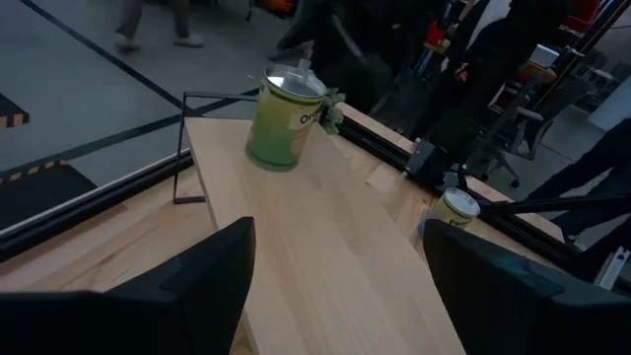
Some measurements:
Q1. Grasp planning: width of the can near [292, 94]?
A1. 6.0 cm

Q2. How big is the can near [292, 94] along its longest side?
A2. 11.6 cm

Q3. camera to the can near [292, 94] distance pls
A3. 31.1 cm

